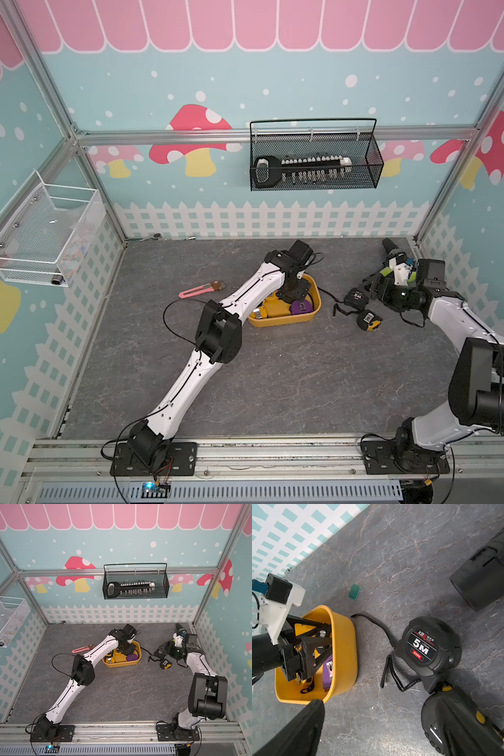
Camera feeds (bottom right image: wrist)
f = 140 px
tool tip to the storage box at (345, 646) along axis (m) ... 0.155
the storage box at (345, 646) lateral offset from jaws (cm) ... 6.4 left
